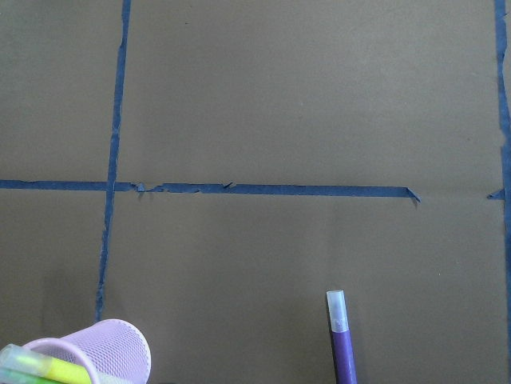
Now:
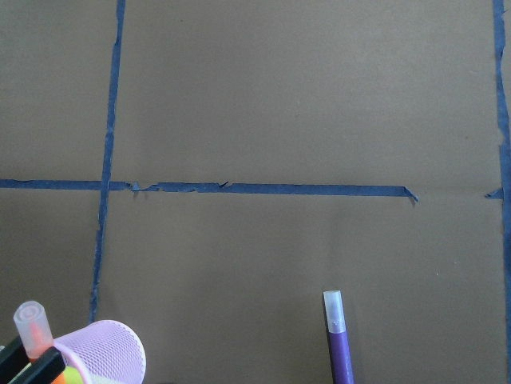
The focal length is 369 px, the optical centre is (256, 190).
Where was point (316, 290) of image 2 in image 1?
[319, 290]
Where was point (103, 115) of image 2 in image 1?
[108, 117]
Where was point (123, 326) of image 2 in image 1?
[128, 325]
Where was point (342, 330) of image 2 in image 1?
[345, 330]
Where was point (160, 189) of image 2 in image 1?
[165, 190]
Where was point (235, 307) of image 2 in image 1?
[239, 307]
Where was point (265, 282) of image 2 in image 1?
[269, 281]
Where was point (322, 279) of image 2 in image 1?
[325, 279]
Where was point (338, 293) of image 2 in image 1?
[341, 292]
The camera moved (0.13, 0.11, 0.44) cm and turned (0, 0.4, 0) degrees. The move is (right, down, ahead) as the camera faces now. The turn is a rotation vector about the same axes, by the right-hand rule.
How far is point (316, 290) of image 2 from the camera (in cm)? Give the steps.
In image 1: (319, 290)
Lens distortion: small
Corrected for the turn = (319, 290) rotated by (0, -0.4, 0) degrees = (316, 290)
Parallax in x = 316 - 316 = 0 px, too small to triangulate
Estimated depth ≈ 35.0 cm
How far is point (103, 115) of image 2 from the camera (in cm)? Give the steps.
In image 1: (108, 117)
Lens distortion: small
Corrected for the turn = (108, 117) rotated by (0, -0.4, 0) degrees = (105, 117)
Parallax in x = 105 - 103 = 2 px, too small to triangulate
Estimated depth ≈ 40.7 cm
